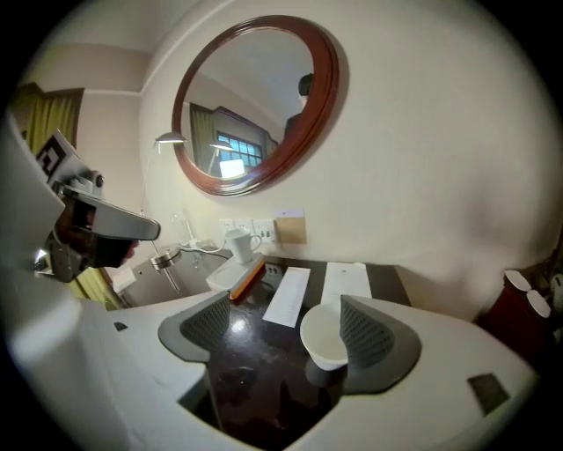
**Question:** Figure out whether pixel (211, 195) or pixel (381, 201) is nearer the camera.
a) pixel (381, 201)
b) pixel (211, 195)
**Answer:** a

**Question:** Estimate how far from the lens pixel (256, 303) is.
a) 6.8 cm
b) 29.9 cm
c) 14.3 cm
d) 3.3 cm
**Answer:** b

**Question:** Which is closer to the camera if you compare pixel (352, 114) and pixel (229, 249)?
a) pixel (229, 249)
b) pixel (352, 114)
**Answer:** b

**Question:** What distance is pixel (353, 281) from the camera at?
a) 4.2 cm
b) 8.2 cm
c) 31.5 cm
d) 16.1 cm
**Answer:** c

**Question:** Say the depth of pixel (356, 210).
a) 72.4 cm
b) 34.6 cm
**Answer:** b

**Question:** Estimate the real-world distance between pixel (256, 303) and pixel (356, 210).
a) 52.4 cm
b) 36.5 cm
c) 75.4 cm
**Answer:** b

